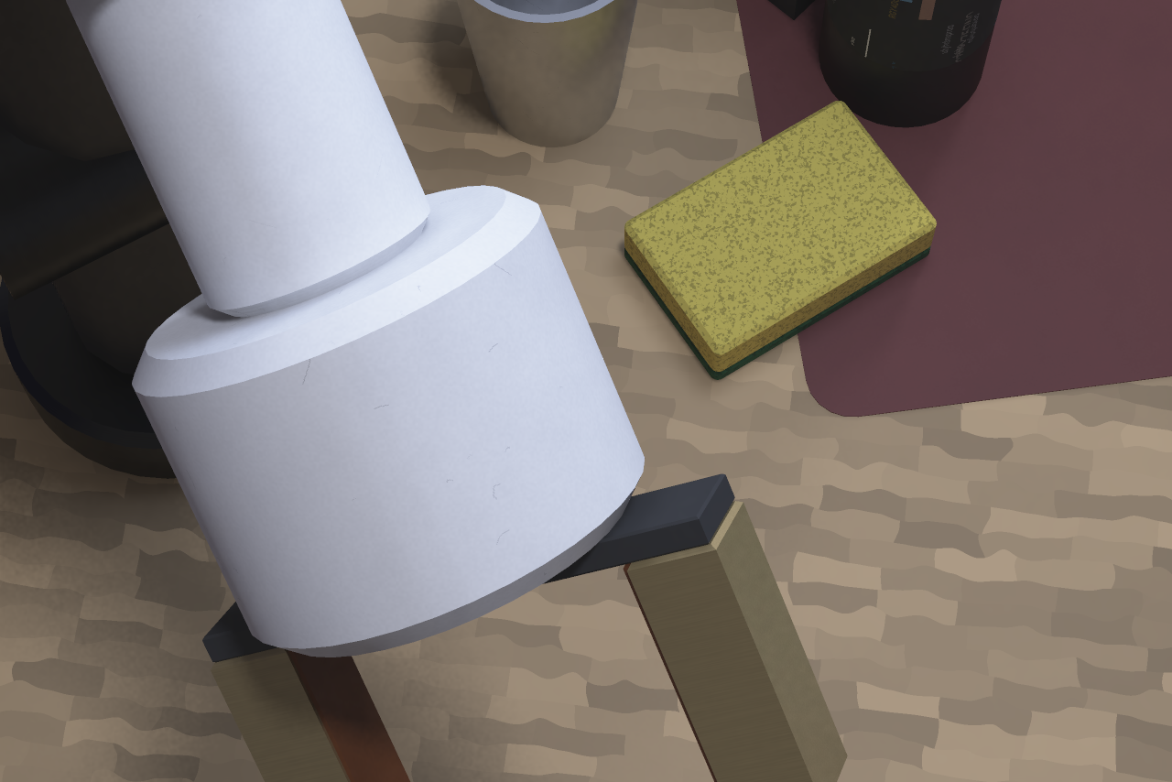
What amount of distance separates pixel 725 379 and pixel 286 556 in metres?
0.436

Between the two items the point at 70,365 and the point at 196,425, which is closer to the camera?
the point at 196,425

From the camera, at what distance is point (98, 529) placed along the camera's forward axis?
2.843 feet

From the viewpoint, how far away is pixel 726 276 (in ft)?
2.865

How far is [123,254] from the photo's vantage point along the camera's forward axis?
0.765 m

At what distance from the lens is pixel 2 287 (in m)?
0.867

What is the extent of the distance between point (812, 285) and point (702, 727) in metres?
0.401

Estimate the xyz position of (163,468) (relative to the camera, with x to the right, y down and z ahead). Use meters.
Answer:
(-0.141, 0.026, 0.860)

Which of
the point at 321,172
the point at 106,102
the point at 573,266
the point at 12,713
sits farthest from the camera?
the point at 573,266

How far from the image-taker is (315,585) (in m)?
0.463

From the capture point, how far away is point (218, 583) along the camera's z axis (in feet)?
2.817

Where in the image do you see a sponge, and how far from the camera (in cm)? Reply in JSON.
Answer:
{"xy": [778, 239], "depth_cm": 87.9}

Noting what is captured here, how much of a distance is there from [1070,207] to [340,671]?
0.460 m

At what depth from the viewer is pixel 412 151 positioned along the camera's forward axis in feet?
3.024

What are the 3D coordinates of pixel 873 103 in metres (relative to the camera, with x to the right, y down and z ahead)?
(0.102, -0.102, 0.912)

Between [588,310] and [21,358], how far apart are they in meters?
0.193

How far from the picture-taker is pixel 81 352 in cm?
85.4

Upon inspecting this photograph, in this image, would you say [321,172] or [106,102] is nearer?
[321,172]
